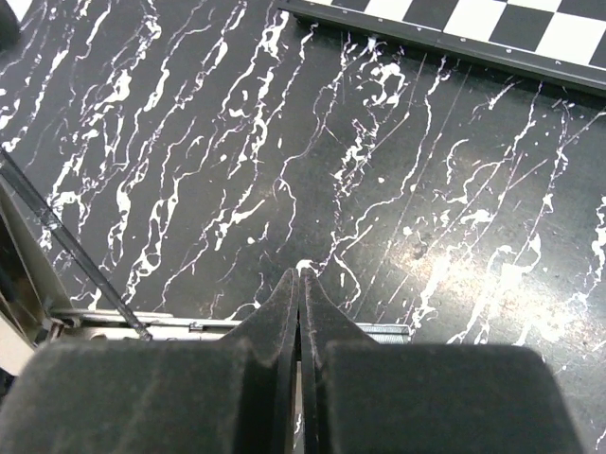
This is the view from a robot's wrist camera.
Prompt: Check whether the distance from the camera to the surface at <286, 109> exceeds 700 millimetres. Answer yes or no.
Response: no

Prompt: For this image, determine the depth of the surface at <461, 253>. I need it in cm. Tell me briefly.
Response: The surface at <461, 253> appears at a camera distance of 28.1 centimetres.

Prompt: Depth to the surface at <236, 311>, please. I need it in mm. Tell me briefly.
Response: The surface at <236, 311> is at a depth of 327 millimetres.

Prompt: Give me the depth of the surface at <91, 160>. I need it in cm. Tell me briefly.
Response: The surface at <91, 160> has a depth from the camera of 41.8 centimetres.

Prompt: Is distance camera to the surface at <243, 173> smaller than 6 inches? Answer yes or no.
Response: no

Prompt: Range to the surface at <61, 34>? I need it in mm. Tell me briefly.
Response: The surface at <61, 34> is at a depth of 482 millimetres.

